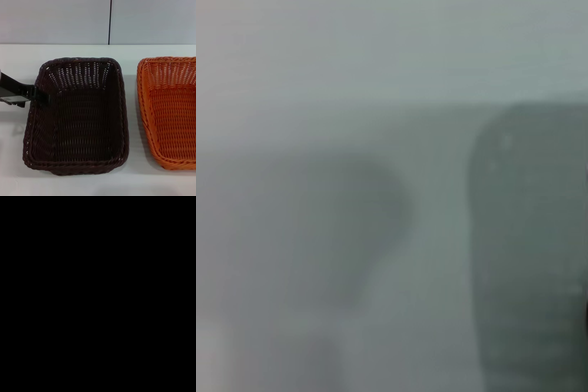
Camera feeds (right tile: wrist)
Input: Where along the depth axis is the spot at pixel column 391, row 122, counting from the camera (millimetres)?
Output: 312
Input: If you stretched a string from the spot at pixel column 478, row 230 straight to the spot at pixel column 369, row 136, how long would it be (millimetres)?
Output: 51
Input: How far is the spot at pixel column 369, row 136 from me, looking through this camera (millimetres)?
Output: 308
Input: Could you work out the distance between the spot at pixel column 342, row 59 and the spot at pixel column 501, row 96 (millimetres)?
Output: 60
